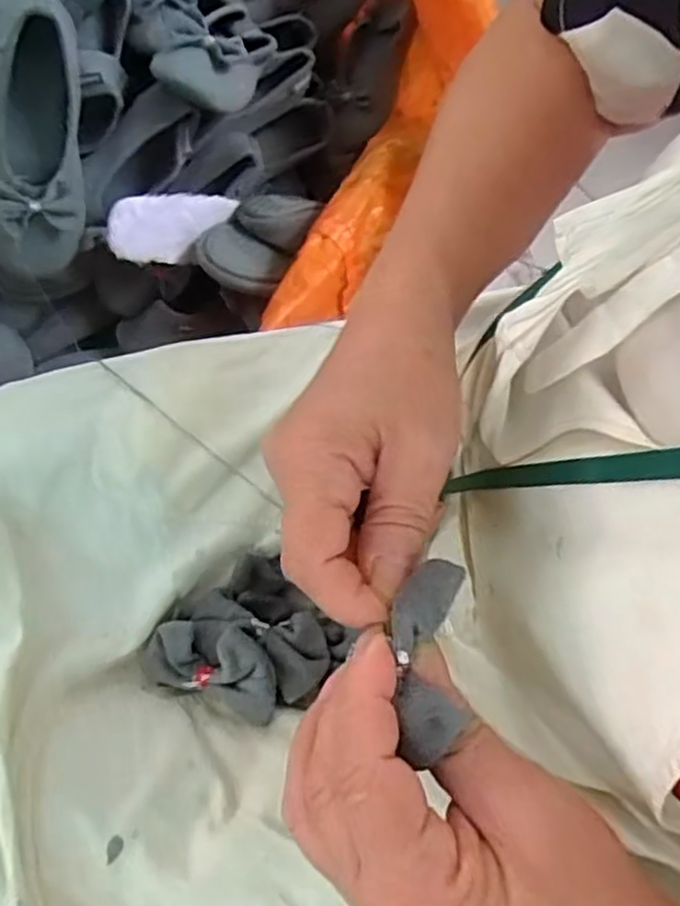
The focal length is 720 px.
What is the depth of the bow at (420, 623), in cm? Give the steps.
Endpoints: (424, 560), (436, 764)
Real size ≈ 6.7 cm
Size in pixels = √((436 - 424)² + (764 - 560)²) = 204 px
Distance from the camera = focal length · real size / size in pixels = 720 · 6.7 / 204 = 23.6 cm
